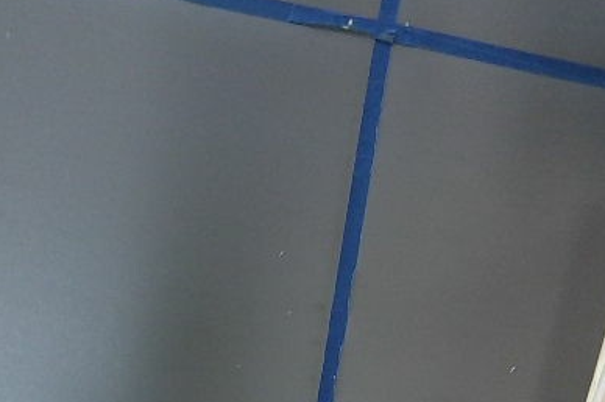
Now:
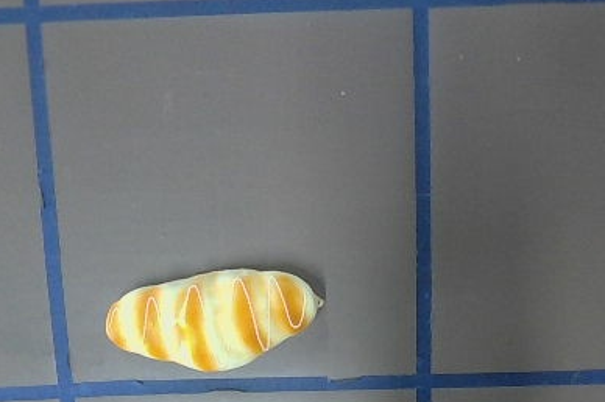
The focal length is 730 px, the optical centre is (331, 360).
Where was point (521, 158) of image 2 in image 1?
[5, 158]
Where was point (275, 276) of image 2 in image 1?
out of view
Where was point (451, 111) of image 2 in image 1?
out of view
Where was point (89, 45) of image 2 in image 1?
out of view
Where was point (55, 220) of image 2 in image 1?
out of view
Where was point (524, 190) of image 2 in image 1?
[6, 200]
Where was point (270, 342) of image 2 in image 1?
out of view
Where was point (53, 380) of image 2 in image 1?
out of view
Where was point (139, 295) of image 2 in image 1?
out of view
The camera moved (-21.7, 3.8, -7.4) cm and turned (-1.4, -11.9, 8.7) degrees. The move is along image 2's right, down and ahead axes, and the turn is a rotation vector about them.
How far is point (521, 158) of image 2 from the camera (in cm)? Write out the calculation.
In image 1: (5, 158)
Lens distortion: small
Without the rotation = (5, 158) rotated by (1.4, 11.9, -8.7) degrees = (146, 191)
Parallax in x = 146 - 521 = -375 px
Pixels from centre = 146 - 331 = -185 px
Depth = (focal length · move right - pixels from centre · move ahead) / parallax = (730 · (-21.7) - (-185) · (-7.4)) / (-375) = (-15841 - 1369) / (-375) = -17210 / (-375) = 45.9 cm
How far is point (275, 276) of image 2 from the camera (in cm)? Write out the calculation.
In image 1: out of view, so can't triangulate
Depth ≈ 44.9 cm
